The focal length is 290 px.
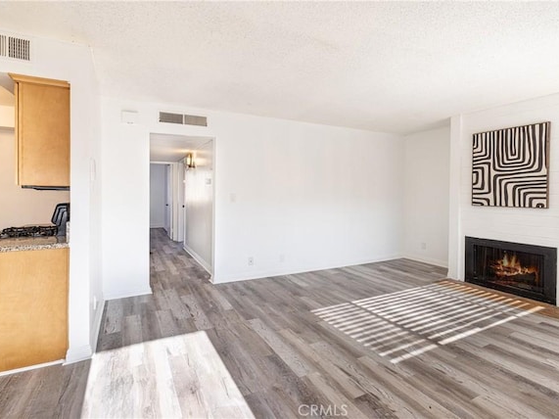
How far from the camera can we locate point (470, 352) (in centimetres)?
257

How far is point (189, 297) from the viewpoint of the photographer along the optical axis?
3747mm

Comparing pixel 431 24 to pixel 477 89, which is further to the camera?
pixel 477 89

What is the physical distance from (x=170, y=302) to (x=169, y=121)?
7.88 ft

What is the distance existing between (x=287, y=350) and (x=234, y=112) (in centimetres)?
334

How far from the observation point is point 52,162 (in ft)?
7.53

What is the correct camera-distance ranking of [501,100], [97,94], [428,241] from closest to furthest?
[97,94] < [501,100] < [428,241]

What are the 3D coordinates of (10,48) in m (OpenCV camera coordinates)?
(-1.99, -1.19, 2.08)

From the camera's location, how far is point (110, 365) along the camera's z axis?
221 centimetres

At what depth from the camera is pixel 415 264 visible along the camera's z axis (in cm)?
568

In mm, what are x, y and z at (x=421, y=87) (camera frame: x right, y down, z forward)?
(1600, -1380, 3386)

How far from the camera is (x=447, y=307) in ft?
11.8

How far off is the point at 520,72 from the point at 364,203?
3.10m

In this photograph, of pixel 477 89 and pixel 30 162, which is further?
pixel 477 89

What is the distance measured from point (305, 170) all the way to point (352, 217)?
4.49 feet

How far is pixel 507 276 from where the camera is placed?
425 centimetres

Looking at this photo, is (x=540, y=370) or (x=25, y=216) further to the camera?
(x=25, y=216)

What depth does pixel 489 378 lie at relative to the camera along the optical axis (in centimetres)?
221

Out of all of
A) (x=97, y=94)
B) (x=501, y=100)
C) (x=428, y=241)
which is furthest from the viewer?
(x=428, y=241)

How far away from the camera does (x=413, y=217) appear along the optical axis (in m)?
6.08

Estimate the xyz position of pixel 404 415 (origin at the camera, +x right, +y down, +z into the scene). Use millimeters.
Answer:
(758, 1253, 1813)

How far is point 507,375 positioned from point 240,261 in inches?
130

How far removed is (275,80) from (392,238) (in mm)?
4316
